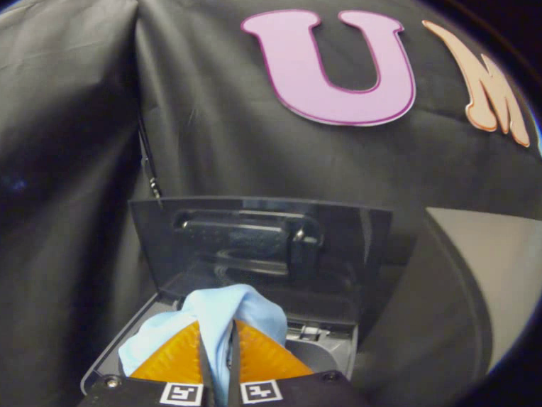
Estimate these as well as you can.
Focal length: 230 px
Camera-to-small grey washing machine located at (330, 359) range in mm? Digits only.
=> 224
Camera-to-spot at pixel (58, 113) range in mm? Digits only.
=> 240
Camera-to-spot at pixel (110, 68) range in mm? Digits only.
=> 301
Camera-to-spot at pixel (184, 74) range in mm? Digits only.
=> 379
